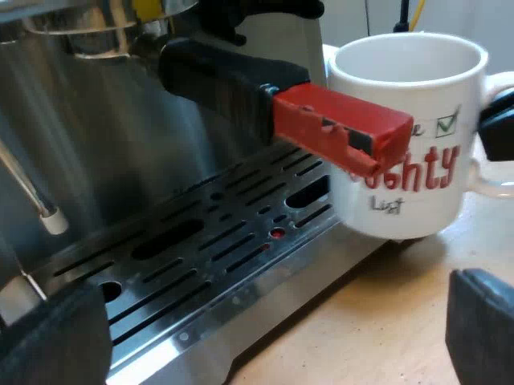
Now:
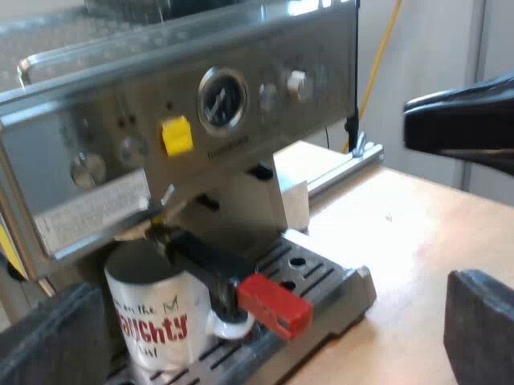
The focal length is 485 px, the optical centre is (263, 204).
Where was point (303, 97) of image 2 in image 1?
out of view
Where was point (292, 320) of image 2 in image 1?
[380, 135]
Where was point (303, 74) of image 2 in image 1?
out of view
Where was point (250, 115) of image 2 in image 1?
out of view
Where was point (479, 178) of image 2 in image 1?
out of view
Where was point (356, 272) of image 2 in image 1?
hidden
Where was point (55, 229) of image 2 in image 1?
out of view
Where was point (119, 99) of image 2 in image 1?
out of view
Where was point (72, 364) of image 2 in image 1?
on the gripper
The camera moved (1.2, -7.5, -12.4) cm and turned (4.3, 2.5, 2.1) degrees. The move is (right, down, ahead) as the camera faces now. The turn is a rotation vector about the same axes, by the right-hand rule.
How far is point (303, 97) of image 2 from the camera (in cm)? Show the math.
Same point in image 1: out of view, so can't triangulate
Depth by eye ≈ 38.1 cm
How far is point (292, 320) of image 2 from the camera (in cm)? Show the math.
Same point in image 1: (380, 135)
Lens distortion: small
Corrected for the turn = (380, 135) rotated by (-4.3, -2.5, -2.1) degrees = (355, 169)
Disparity in y = 169 - 320 = -151 px
Pixels from centre = 169 - 204 = -35 px
Depth = (focal length × move down - pixels from centre × move ahead) / disparity = (485 × (-7.5) - (-35) × (-12.4)) / (-151) = (-3637.5 - 434) / (-151) = -4071.5 / (-151) = 27.0 cm
